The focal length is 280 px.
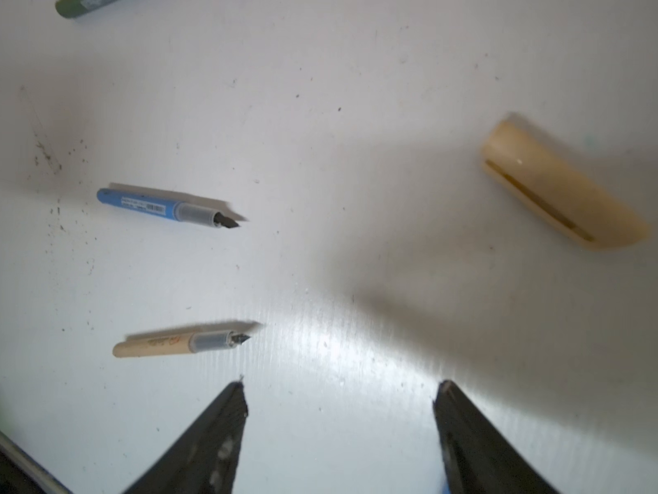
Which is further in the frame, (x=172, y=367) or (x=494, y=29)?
(x=172, y=367)

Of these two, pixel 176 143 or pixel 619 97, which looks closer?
pixel 619 97

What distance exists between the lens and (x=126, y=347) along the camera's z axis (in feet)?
0.65

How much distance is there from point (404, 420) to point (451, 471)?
0.05 metres

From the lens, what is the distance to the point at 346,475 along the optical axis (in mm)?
145

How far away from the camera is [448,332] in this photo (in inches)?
4.73

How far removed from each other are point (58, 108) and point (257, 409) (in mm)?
263

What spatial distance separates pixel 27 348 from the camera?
0.27m

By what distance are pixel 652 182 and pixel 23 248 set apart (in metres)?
0.42

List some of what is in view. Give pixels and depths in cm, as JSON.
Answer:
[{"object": "tan cap", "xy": [559, 188], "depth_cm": 9.3}, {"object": "bare table", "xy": [320, 171], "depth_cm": 13.7}]

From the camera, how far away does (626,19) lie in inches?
3.47

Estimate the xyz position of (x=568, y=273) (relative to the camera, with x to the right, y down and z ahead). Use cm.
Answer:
(9.1, 0.9, 10.1)

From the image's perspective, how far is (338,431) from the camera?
0.14 meters

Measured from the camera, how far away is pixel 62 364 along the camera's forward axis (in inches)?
9.78

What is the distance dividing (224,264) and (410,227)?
109mm

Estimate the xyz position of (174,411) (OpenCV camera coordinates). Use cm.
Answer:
(-10.4, 10.5, 19.5)

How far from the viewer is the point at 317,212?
140 millimetres

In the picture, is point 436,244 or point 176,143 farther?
point 176,143
